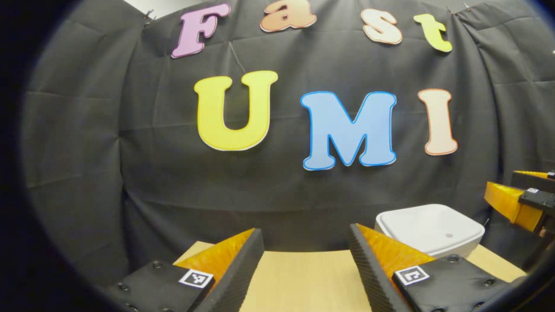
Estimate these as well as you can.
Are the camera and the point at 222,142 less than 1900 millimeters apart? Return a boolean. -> True
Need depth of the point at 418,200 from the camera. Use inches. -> Somewhere near 27.8 inches.
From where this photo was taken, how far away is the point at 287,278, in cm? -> 54.4 centimeters or so.
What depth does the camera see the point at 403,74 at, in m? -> That's 0.671 meters.
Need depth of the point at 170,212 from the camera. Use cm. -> Depth: 83.3 centimeters.
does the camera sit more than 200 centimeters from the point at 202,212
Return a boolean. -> False
